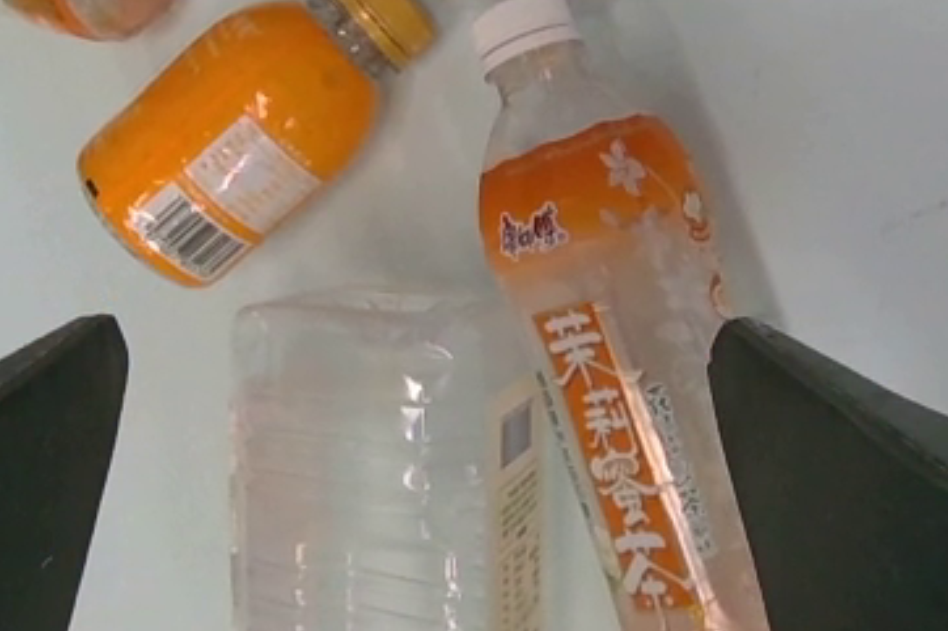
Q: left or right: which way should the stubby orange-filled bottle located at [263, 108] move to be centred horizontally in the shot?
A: right
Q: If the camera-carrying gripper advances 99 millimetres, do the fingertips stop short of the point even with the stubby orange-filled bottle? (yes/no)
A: Yes.
